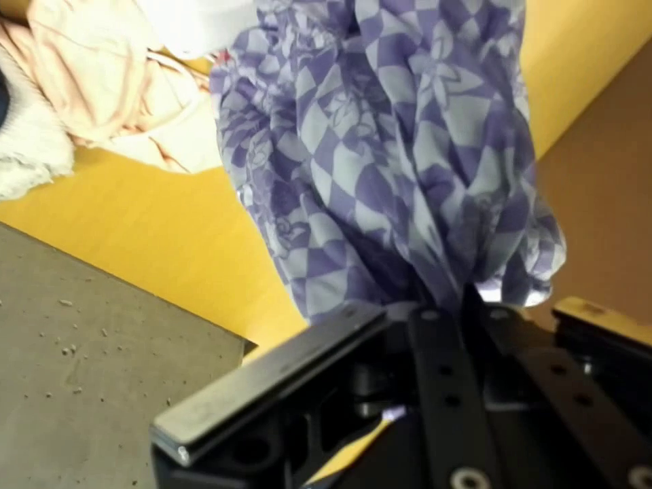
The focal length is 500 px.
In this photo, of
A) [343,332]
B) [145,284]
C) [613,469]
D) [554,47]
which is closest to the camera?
[613,469]

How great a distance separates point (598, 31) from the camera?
1.525 feet

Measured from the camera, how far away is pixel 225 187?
61.3cm

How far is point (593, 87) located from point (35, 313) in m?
0.69

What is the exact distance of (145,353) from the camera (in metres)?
0.70

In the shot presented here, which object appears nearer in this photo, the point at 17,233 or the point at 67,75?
the point at 67,75

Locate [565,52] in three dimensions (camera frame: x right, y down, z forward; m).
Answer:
(0.236, -0.189, 0.479)

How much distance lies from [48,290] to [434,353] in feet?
2.21

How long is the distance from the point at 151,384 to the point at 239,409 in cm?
64.6

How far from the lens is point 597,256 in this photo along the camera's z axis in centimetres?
40.6

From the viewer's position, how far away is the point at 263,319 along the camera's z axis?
0.79 m

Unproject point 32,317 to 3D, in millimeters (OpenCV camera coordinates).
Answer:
(-357, 89, 632)

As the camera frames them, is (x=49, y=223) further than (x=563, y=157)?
Yes

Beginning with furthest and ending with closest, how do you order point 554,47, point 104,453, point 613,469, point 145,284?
1. point 145,284
2. point 104,453
3. point 554,47
4. point 613,469

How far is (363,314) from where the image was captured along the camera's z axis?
125mm

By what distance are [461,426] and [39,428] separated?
62.1 centimetres

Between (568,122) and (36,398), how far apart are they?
66.8 cm

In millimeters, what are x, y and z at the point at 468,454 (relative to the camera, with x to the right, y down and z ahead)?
(21, 31, 73)

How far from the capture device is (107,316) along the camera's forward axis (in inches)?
27.29

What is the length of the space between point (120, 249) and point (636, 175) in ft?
2.02

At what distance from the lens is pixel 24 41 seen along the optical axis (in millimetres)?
425

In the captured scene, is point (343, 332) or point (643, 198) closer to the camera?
point (343, 332)

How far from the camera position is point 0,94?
0.46 meters
